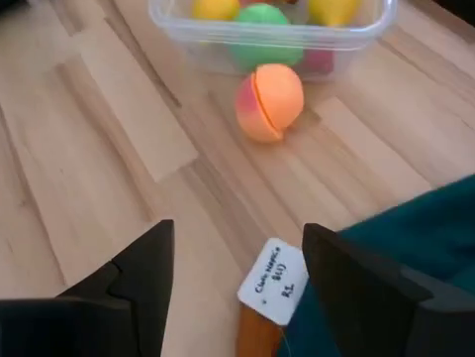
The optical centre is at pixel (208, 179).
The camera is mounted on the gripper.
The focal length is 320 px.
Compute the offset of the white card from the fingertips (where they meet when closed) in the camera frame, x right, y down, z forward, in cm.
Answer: [3.3, 5.1, 9.7]
